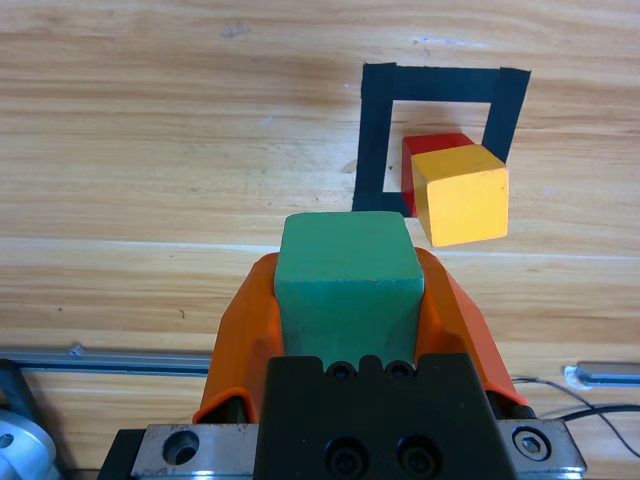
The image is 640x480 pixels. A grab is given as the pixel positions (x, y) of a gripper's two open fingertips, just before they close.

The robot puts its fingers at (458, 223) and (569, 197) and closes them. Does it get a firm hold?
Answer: No

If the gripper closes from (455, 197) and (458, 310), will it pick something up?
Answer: No

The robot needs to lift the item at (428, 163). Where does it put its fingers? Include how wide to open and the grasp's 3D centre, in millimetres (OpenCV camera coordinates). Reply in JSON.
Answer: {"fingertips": [[444, 110], [448, 249]], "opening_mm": 84, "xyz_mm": [72, -32, 221]}

